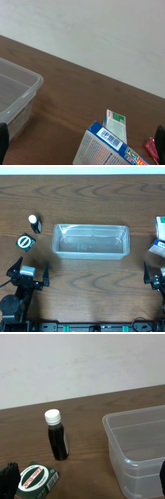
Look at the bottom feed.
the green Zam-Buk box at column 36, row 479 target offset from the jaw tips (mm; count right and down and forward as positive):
-92, 153, 125
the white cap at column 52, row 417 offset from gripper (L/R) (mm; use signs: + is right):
-66
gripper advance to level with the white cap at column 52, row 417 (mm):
194
